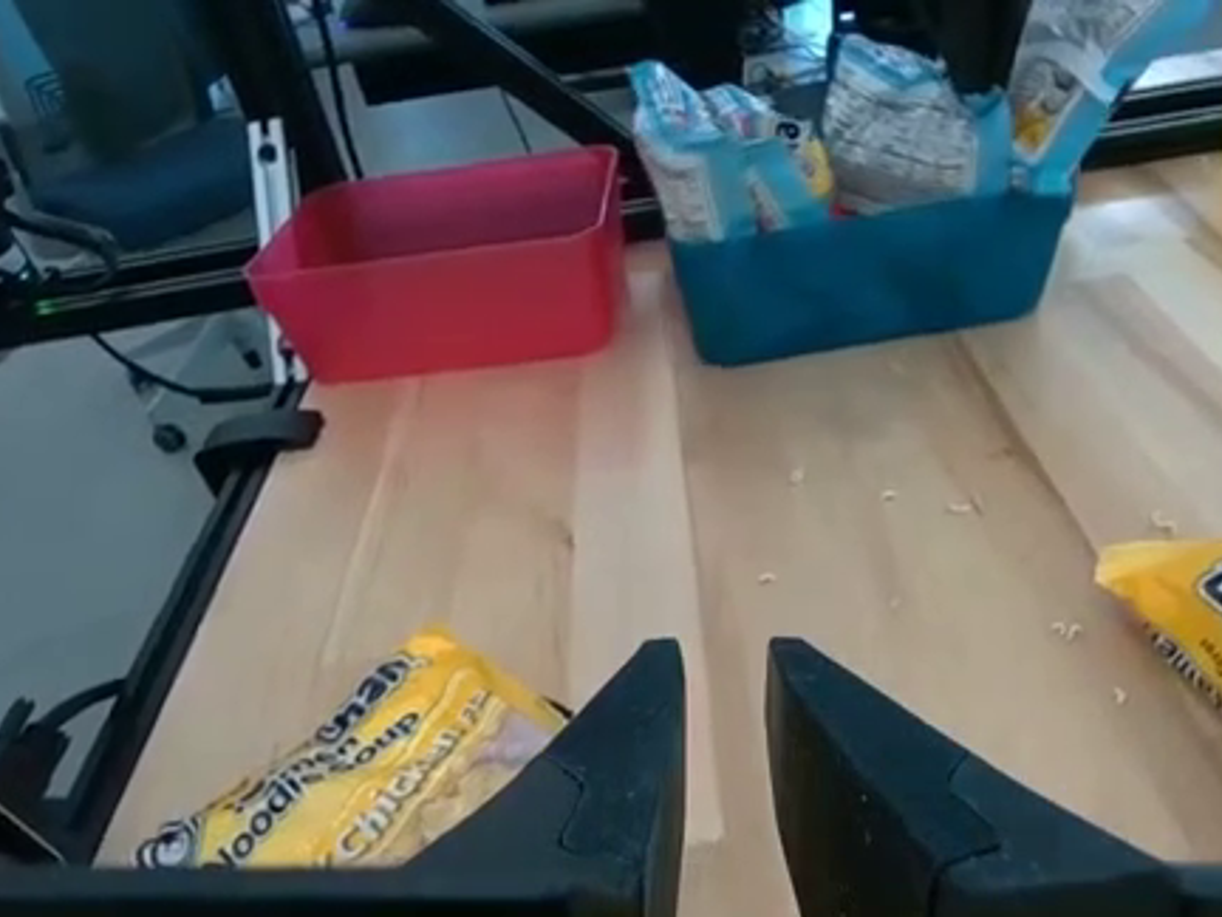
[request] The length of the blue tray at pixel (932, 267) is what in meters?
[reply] 0.175 metres
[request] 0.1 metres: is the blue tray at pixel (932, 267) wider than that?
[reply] no
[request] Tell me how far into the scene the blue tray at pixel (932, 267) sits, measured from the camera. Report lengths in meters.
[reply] 0.429 metres
